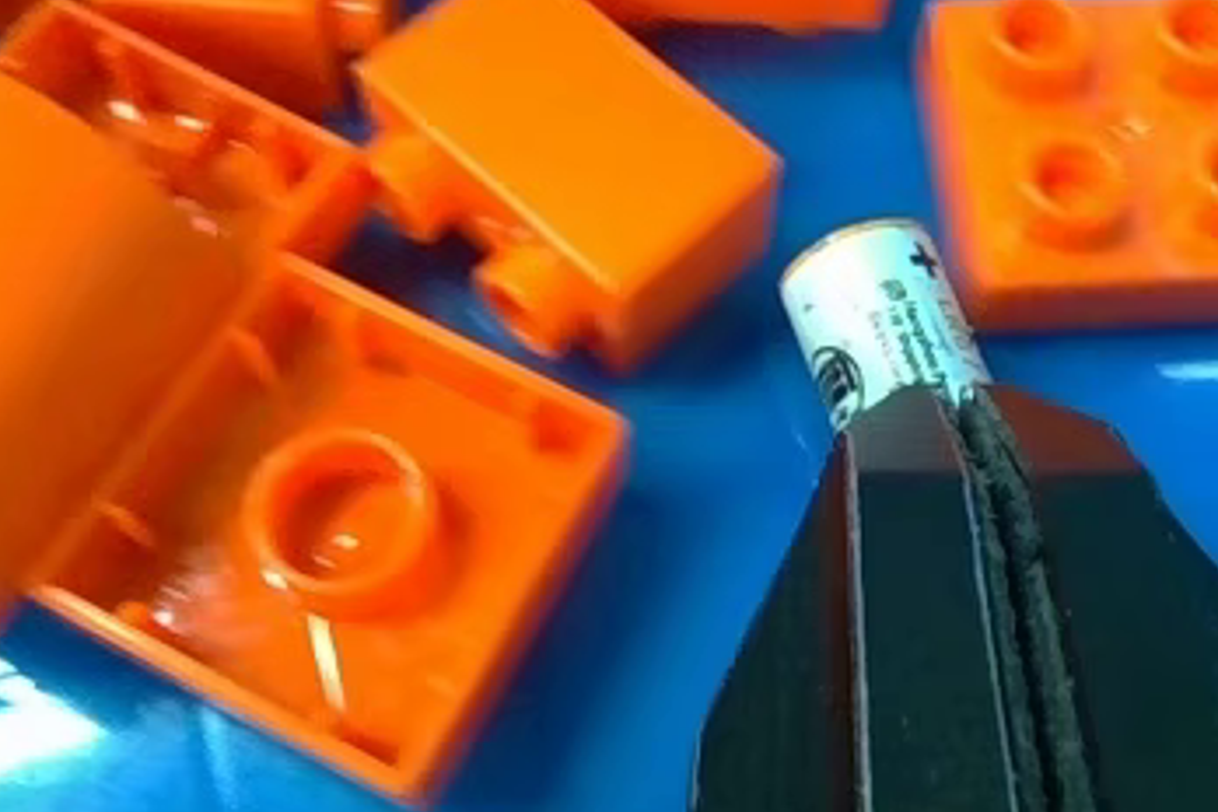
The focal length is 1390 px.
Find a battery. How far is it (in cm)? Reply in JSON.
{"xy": [869, 295], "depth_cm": 11.7}
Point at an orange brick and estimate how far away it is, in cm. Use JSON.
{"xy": [1118, 166], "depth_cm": 12.3}
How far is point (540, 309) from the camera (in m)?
0.11
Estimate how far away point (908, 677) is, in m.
0.07
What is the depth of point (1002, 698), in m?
0.07
